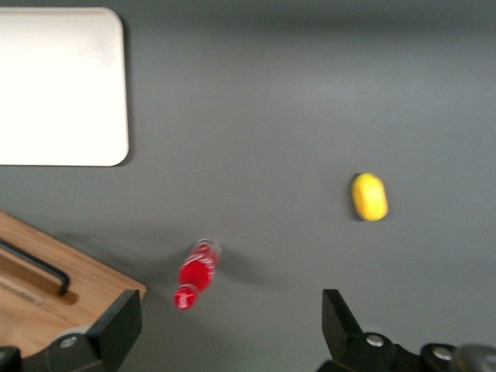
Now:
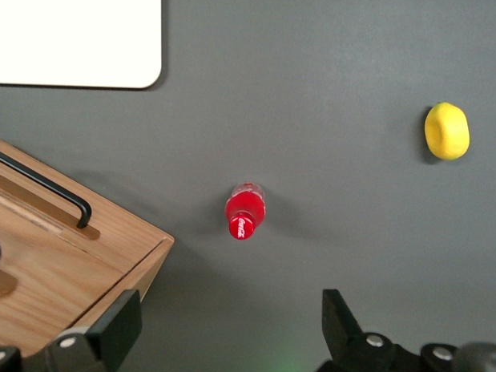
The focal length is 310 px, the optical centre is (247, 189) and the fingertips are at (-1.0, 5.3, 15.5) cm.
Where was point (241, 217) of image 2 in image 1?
[184, 292]
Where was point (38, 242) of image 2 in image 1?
[24, 316]
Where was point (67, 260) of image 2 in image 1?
[48, 329]
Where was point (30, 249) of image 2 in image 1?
[18, 325]
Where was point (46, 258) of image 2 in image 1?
[31, 331]
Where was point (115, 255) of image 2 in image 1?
[90, 317]
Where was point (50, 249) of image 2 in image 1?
[35, 322]
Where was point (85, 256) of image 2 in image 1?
[64, 323]
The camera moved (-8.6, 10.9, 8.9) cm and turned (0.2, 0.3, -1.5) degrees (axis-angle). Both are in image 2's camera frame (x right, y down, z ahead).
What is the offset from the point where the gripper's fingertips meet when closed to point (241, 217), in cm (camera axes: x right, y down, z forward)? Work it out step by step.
Same point in image 1: (184, 292)
Lens distortion: small
Without the rotation = (184, 292) rotated by (-0.2, -0.3, 1.5) degrees = (180, 292)
Shift in y = 292 - 217 = 75 px
Pixels from centre = 292 - 189 = 103 px
Depth = (focal length * move down - pixels from centre * move ahead) / shift = (310 * 10.9 - 103 * 8.9) / 75 = (3379 - 916.7) / 75 = 2462.3 / 75 = 32.8 cm
Right of the camera = (x - centre x) * depth / focal length = (241 - 247) * 32.8 / 310 = -0.6 cm
Down from the camera = (y - centre y) * depth / focal length = (217 - 189) * 32.8 / 310 = 3.0 cm
From the fingertips = (right, down, depth) - fingertips = (-0.6, 3.0, 32.8) - (-1.0, 5.3, 15.5) = (0.4, -2.3, 17.3) cm
Would the fingertips close on that exact spot? no
